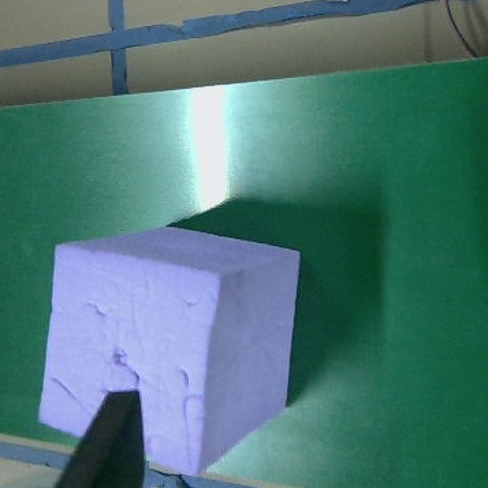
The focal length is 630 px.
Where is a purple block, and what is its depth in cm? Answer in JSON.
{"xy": [174, 313], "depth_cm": 18.4}
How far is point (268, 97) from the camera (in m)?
0.232
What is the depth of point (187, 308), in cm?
18.2
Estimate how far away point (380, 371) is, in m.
0.216
